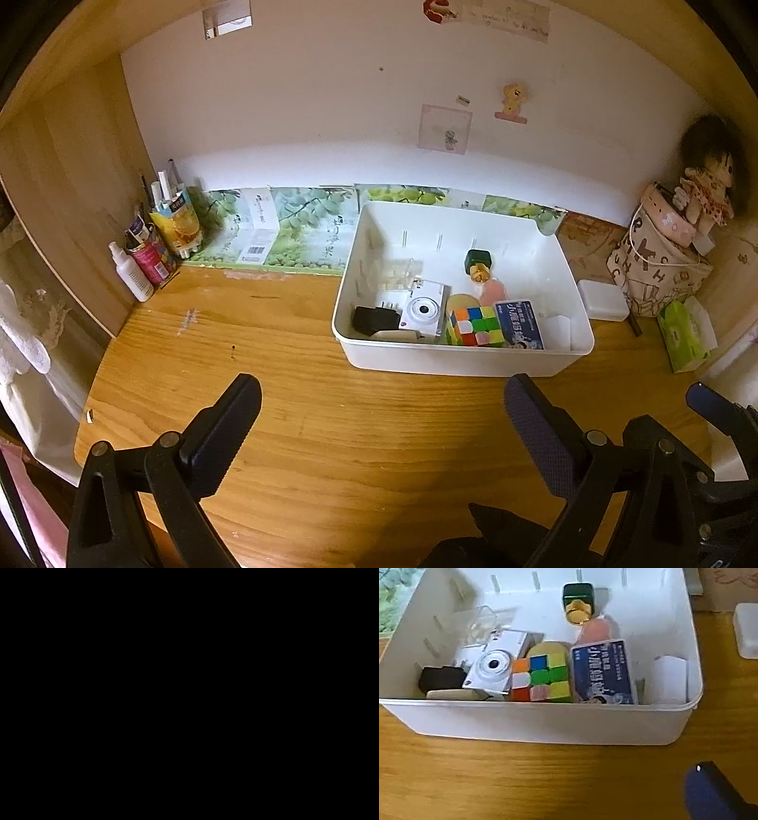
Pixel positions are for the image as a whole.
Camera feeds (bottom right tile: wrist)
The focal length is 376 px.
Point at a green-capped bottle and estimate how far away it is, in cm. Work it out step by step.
Location: (578, 600)
Edges: (577, 582), (580, 625)
Size in pixels = √((580 - 577)² + (625 - 582)²) = 43 px
Real size ≈ 5.2 cm
Distance = focal length × real size / size in pixels = 376 × 5.2 / 43 = 45.5 cm
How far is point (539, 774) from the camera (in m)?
0.356
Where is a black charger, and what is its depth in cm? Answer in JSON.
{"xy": [442, 679], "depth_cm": 42.5}
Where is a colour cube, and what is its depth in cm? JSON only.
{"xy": [541, 677], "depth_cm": 35.8}
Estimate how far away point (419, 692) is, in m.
0.434
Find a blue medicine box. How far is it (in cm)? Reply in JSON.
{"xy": [602, 673], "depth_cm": 35.1}
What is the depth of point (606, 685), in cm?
34.3
